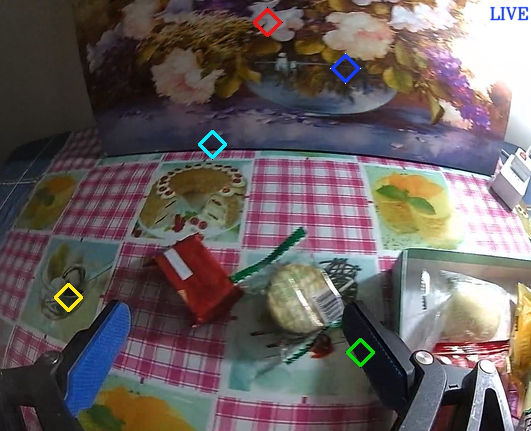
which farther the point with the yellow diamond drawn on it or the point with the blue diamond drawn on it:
the point with the blue diamond drawn on it
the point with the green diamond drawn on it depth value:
91mm
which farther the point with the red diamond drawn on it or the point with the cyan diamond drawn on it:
the point with the cyan diamond drawn on it
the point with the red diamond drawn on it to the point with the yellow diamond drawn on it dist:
359mm
